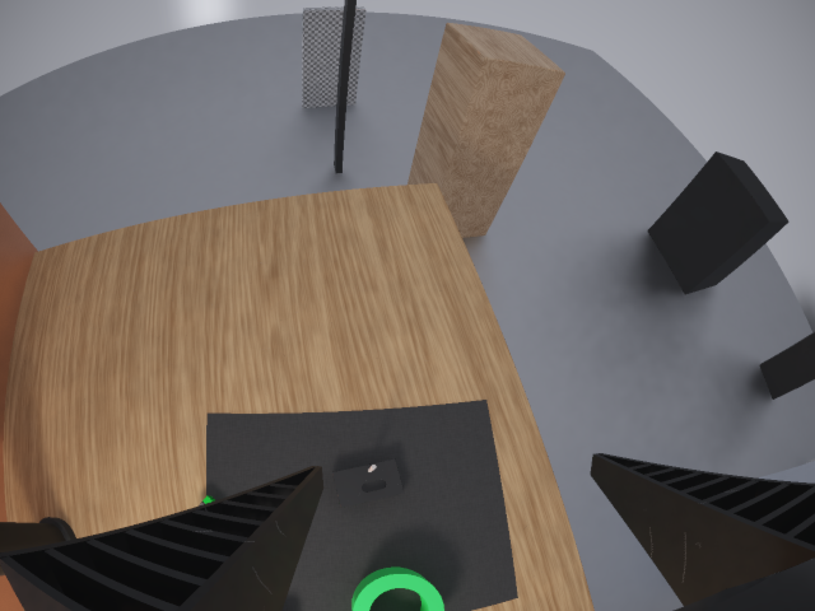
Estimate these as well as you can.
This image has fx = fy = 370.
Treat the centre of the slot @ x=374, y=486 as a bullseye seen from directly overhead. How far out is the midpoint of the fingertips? roughly 1 centimetre
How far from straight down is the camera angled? roughly 31 deg
